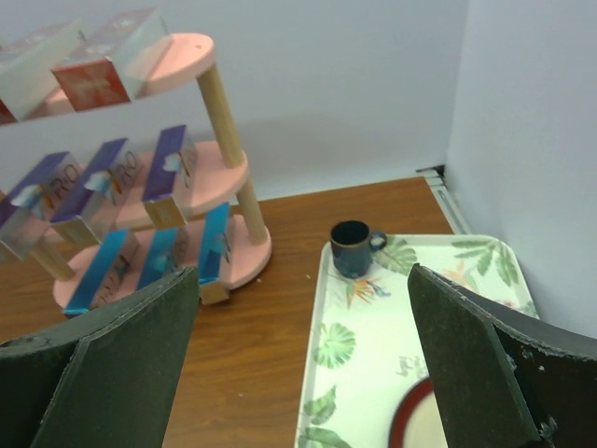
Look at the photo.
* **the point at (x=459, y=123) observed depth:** 27.9 in
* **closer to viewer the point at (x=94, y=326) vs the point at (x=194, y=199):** the point at (x=94, y=326)
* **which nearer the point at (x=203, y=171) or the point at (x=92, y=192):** the point at (x=92, y=192)
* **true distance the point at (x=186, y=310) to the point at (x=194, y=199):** 14.9 in
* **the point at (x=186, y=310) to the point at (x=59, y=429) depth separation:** 2.6 in
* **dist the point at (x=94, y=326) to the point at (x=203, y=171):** 19.0 in
